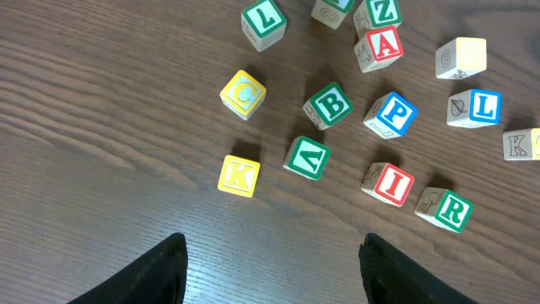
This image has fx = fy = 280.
(1) From the camera's view, to reach the red-faced cube at (x=386, y=182), which way must the yellow cube at (x=242, y=94) travel horizontally?
Solution: Right.
(2) Is the green-faced cube at (x=308, y=154) situated farther than 0.37 m from the tips of the gripper's fingers, straight-line? True or false?
Solution: False.
(3) To get the yellow cube at (x=242, y=94) to the red-faced cube at (x=386, y=182), which way does it have to go in the frame: down or up?
Solution: Down.
